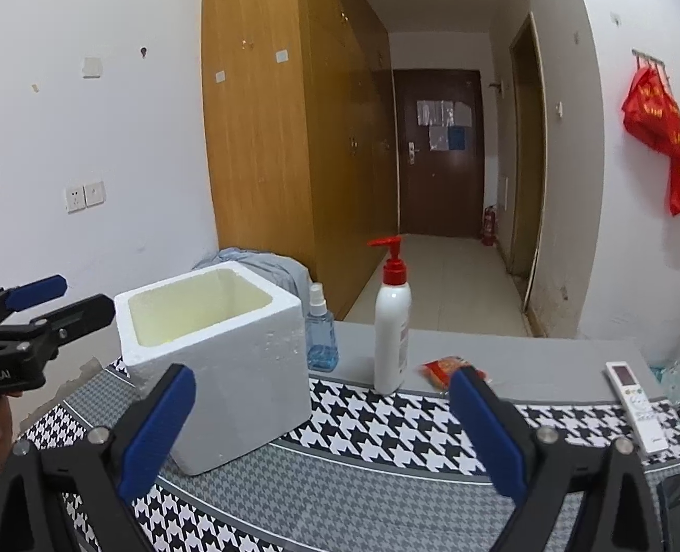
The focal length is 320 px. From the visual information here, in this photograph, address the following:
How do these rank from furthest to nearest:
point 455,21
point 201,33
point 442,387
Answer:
1. point 455,21
2. point 201,33
3. point 442,387

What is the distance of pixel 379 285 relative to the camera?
8.382 feet

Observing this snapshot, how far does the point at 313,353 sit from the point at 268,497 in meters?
0.218

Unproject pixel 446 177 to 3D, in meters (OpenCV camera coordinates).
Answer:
(1.263, -1.151, 3.501)

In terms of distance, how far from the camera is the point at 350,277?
2131 millimetres

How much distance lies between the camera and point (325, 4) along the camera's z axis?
131.8 centimetres

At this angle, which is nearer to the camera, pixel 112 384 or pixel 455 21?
pixel 112 384

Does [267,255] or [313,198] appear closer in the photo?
[313,198]

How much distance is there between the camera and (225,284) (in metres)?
0.407

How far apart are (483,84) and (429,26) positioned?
0.911 m

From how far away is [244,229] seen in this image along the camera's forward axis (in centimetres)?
161.5

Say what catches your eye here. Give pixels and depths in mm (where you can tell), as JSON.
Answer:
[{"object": "white remote", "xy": [637, 404]}, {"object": "white pump bottle", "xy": [392, 334], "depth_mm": 360}, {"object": "red packet", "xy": [446, 371]}, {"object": "small blue spray bottle", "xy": [321, 339], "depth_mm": 435}]

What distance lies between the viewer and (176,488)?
0.817 ft

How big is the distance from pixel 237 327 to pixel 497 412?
226 mm

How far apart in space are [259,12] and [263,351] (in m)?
1.623

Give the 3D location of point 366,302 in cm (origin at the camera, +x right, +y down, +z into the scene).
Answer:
(19.0, 19.1, 227.1)

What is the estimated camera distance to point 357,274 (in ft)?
7.497

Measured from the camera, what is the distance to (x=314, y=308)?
1.382 ft
